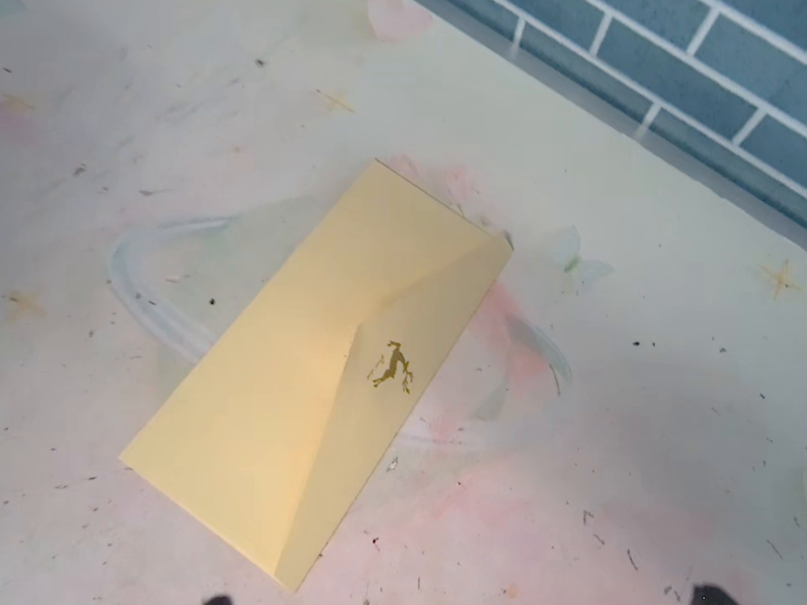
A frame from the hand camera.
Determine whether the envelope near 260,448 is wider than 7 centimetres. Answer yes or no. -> Yes.
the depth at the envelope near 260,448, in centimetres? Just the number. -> 29.9
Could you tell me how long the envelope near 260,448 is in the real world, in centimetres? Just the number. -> 22.1
